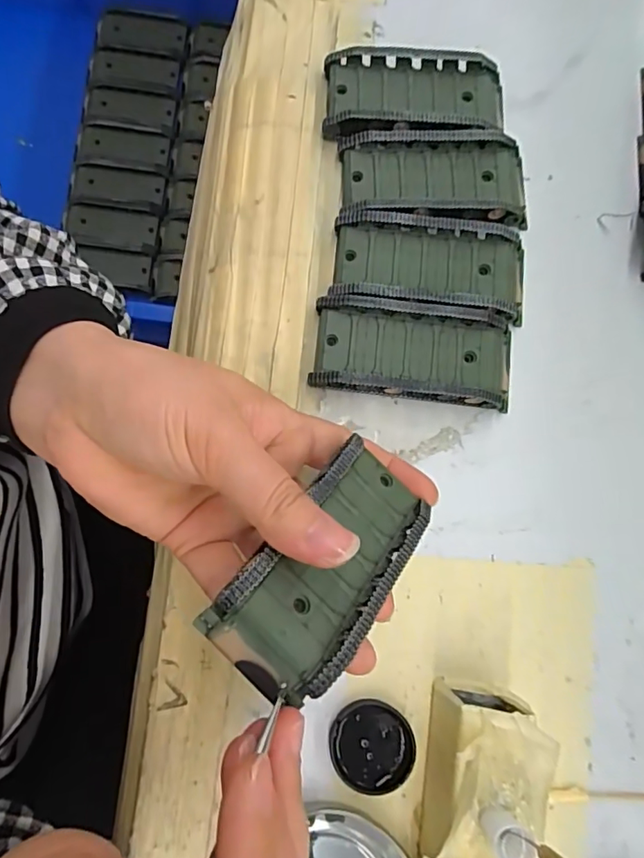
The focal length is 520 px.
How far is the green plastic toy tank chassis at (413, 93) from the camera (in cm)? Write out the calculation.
Opposite edges: (326, 95), (501, 85)
Real size ~ 9.2 cm
Size in pixels = sqrt((501 - 326)**2 + (95 - 85)**2) = 175 px
Distance from the camera = focal length * real size / size in pixels = 520 * 9.2 / 175 = 27.3 cm
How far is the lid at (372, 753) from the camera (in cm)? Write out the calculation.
Opposite edges: (372, 699), (372, 795)
Real size ~ 4.2 cm
Size in pixels = 795 - 699 = 96 px
Distance from the camera = focal length * real size / size in pixels = 520 * 4.2 / 96 = 22.8 cm
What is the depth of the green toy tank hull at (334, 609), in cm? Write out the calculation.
Opposite edges: (408, 488), (245, 678)
Real size ~ 8.9 cm
Size in pixels = sqrt((408 - 245)**2 + (678 - 488)**2) = 250 px
Distance from the camera = focal length * real size / size in pixels = 520 * 8.9 / 250 = 18.5 cm
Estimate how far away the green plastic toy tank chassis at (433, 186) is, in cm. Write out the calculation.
Opposite edges: (341, 168), (523, 181)
Real size ~ 9.3 cm
Size in pixels = sqrt((523 - 341)**2 + (181 - 168)**2) = 182 px
Distance from the camera = focal length * real size / size in pixels = 520 * 9.3 / 182 = 26.6 cm
